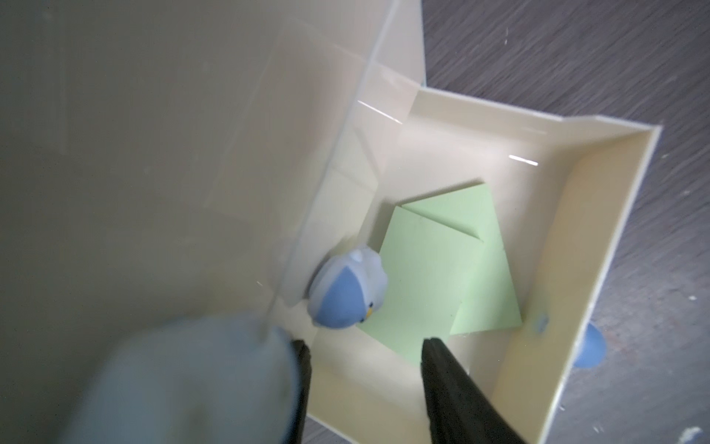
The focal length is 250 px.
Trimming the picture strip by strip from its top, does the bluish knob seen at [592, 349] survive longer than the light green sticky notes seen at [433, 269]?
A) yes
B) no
A
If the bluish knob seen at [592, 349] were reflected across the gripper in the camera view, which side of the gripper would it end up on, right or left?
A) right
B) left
B
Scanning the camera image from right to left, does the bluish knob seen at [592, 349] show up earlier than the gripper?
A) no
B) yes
B
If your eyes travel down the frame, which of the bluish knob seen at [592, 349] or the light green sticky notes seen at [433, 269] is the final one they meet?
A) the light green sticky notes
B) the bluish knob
B
